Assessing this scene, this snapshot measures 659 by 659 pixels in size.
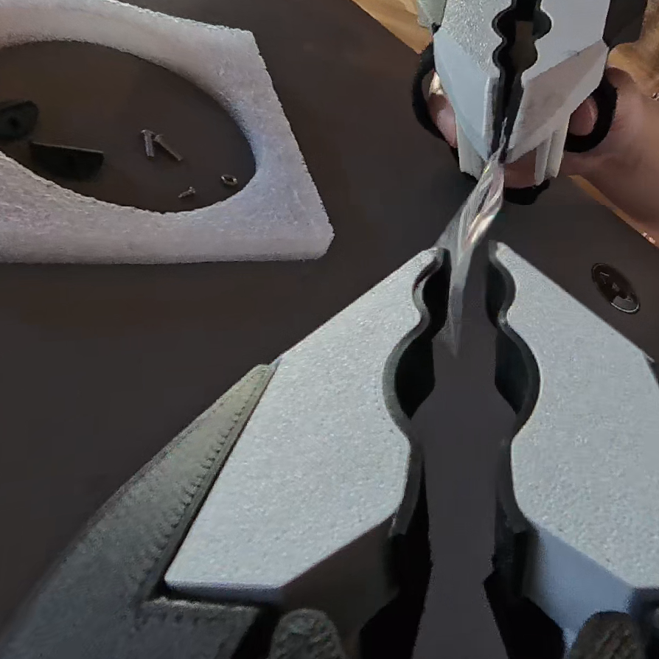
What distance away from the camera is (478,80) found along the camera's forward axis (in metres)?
0.173

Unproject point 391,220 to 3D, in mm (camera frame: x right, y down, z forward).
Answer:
(33, -50, 263)

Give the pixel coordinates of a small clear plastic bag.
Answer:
(480, 210)

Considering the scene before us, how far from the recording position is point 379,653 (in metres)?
0.161

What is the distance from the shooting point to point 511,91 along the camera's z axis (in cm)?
16.8

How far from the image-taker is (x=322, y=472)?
0.264 feet

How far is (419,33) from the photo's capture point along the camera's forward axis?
2810mm

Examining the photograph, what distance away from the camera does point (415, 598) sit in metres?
0.172

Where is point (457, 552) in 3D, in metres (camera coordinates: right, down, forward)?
(0.044, 0.069, 0.184)

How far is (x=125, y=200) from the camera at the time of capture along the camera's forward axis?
0.713 feet

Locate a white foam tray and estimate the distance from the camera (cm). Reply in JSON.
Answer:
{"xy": [93, 229], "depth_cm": 19.1}

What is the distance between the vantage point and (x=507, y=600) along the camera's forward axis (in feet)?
0.588
